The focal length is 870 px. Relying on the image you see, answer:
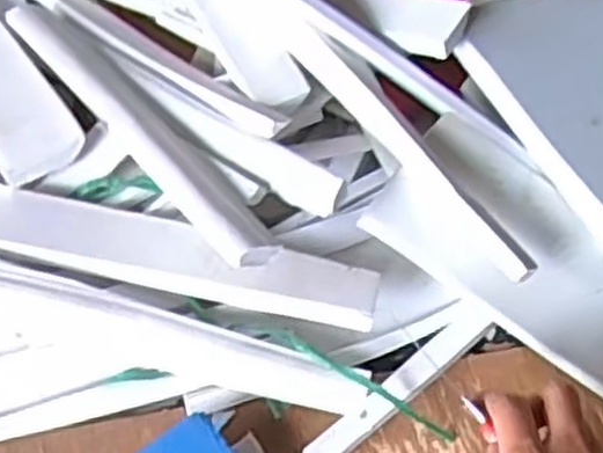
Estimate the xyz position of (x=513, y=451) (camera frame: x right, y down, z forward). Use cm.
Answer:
(8.9, 9.4, 36.4)

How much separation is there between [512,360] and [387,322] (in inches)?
2.83

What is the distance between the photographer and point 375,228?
1.577ft

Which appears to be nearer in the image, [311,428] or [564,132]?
[311,428]

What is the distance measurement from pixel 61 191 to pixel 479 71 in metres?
0.249

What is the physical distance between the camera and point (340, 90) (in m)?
0.495

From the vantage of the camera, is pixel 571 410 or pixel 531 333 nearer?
pixel 571 410

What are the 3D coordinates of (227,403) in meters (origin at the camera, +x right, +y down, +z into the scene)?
(-0.039, 0.092, 0.457)

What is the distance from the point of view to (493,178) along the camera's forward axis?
1.607ft

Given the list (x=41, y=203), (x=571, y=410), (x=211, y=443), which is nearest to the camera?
(x=571, y=410)

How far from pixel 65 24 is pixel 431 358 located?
330mm

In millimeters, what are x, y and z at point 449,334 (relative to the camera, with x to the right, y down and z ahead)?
(81, 59, 475)

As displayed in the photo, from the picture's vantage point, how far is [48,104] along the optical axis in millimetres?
504

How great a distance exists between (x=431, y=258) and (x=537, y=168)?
0.084 meters

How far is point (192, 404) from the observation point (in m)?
0.462

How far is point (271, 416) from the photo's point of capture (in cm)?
45.6

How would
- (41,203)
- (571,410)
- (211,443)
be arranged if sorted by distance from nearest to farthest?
(571,410) → (211,443) → (41,203)

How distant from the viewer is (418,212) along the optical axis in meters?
0.480

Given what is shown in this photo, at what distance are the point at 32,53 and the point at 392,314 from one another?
27.6cm

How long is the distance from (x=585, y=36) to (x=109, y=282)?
1.073 ft

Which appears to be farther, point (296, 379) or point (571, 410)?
point (296, 379)

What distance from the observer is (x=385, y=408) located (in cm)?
45.3

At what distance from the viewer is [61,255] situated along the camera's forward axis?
1.533 feet
